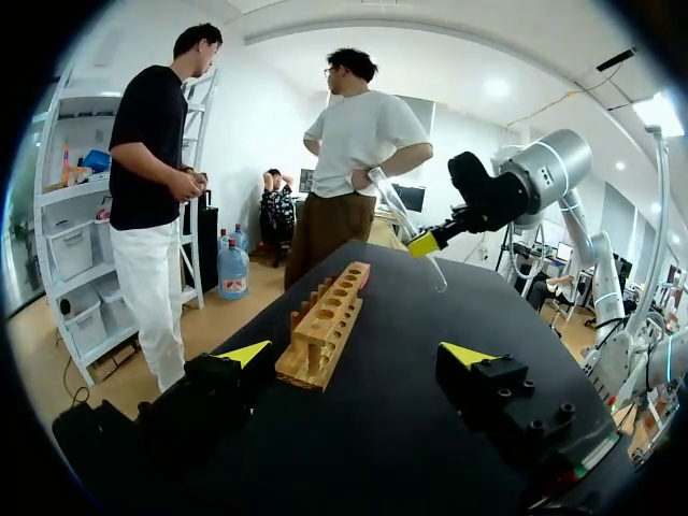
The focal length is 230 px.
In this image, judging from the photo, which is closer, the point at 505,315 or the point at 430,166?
the point at 505,315

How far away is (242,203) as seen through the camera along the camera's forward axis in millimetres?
2296

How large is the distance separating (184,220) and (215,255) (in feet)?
1.692

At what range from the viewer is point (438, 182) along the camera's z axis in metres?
2.579

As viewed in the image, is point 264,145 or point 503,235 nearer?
point 264,145

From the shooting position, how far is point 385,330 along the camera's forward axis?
1.271ft

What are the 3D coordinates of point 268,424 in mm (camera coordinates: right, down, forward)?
(-88, 164, 175)

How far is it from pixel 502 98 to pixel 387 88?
1383 millimetres

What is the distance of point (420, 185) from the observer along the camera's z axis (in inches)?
104.08

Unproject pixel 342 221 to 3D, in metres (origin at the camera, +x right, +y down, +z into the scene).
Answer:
(-0.057, -0.190, 1.046)

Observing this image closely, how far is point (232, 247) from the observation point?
1623 millimetres

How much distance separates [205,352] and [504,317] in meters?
1.470

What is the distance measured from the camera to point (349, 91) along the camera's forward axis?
87.5 centimetres

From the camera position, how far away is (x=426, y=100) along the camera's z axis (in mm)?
2264

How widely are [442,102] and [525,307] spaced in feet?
9.032

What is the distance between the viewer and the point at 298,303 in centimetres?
42.7

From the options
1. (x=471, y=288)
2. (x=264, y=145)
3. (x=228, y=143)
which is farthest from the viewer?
(x=264, y=145)

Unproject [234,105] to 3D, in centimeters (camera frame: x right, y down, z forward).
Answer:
(-120.7, -158.2, 163.9)

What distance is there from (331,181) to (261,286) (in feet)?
4.596

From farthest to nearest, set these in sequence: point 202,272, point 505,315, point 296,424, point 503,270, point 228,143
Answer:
point 503,270 → point 228,143 → point 202,272 → point 505,315 → point 296,424

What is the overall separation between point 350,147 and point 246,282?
1420 millimetres

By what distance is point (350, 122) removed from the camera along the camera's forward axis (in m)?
0.886

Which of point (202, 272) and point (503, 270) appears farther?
point (503, 270)
